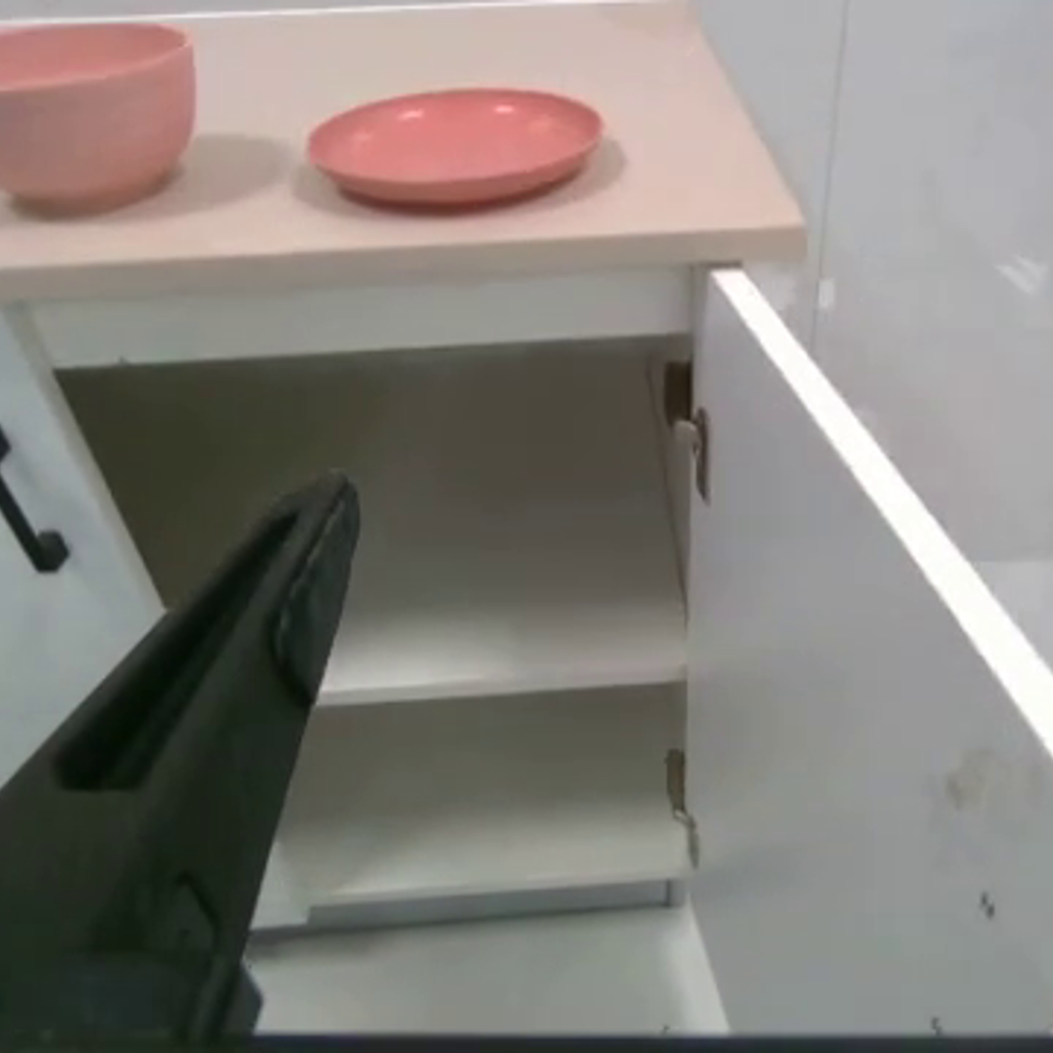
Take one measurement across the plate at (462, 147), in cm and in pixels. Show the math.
Actual span ≈ 16.2 cm
Edges: (315, 164), (600, 132)
Apparent span = √((600 - 315)² + (164 - 132)²) = 287 px
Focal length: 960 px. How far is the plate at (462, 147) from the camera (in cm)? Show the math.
Distance from the camera = focal length · actual span / apparent span = 960 · 16.2 / 287 = 54.2 cm
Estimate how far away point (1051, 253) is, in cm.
117.6
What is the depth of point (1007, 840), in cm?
27.8
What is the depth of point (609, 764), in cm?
96.4
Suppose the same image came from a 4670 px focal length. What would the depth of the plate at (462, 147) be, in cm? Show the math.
Distance from the camera = focal length · actual span / apparent span = 4670 · 16.2 / 287 = 263.6 cm
